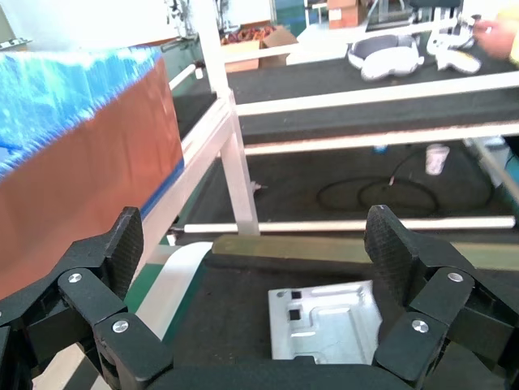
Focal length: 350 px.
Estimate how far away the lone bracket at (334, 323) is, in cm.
37.2
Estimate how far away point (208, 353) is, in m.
0.378
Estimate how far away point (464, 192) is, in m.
1.138
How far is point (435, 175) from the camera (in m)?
1.241
